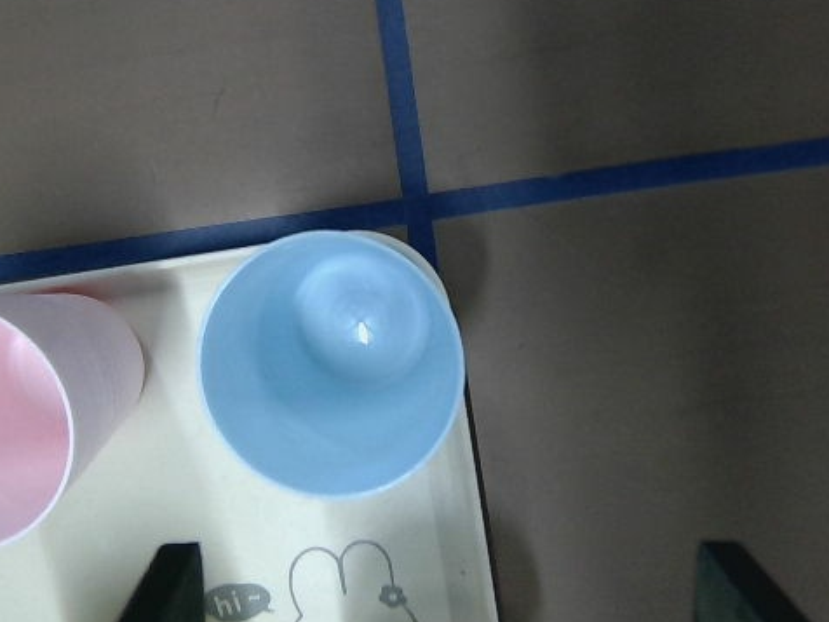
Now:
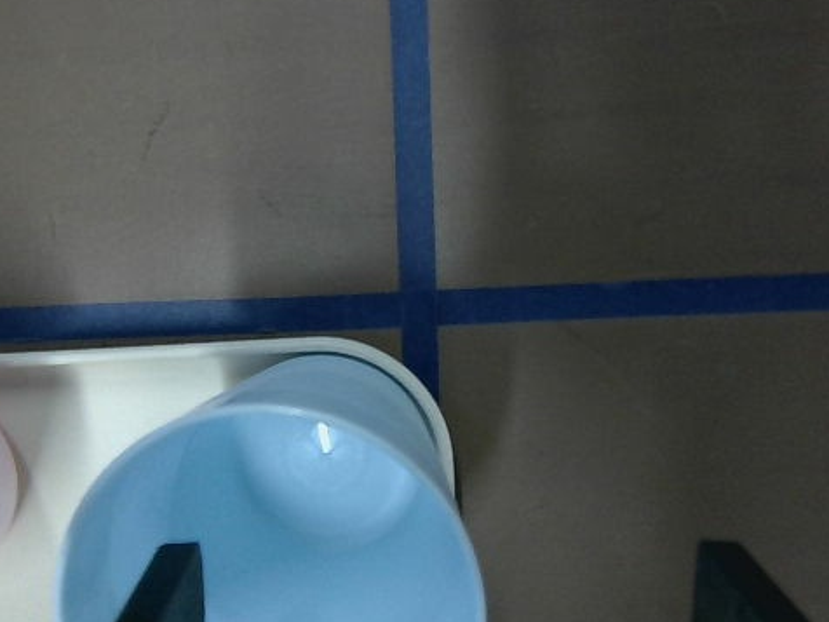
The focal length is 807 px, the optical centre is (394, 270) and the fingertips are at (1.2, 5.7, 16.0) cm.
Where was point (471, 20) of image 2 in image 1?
out of view
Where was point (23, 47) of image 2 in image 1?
[120, 51]
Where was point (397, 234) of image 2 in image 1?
[396, 156]
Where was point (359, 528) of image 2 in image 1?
[392, 369]
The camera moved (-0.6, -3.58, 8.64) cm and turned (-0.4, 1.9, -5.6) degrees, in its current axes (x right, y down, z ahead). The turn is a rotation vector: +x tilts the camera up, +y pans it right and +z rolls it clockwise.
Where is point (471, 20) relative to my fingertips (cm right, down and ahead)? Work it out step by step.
Match in image 1: out of view, so can't triangulate
Estimated depth ≈ 20.9 cm
Right of the camera = (x - centre x) * depth / focal length = (471 - 394) * 20.9 / 807 = 2.0 cm
Down from the camera = (y - centre y) * depth / focal length = (20 - 270) * 20.9 / 807 = -6.5 cm
From the fingertips = (right, down, depth) - fingertips = (2.0, -6.5, 20.9) - (1.2, 5.7, 16.0) = (0.8, -12.2, 4.9) cm
Between the fingers? no
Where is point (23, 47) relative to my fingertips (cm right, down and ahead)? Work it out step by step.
Match in image 1: (120, 51)
Lens distortion: small
Without the rotation = (120, 51) rotated by (0.4, -1.9, 5.6) degrees = (113, 15)
Parallax in x = 113 - 23 = 90 px
Pixels from centre = 113 - 394 = -281 px
Depth = (focal length * move right - pixels from centre * move ahead) / parallax = (807 * (-0.6) - (-281) * 8.64) / 90 = (-484.2 - (-2427.84)) / 90 = 1943.64 / 90 = 21.6 cm
Right of the camera = (x - centre x) * depth / focal length = (23 - 394) * 21.6 / 807 = -9.9 cm
Down from the camera = (y - centre y) * depth / focal length = (47 - 270) * 21.6 / 807 = -6.0 cm
From the fingertips = (right, down, depth) - fingertips = (-9.9, -6.0, 21.6) - (1.2, 5.7, 16.0) = (-11.1, -11.7, 5.6) cm
Between the fingers? no
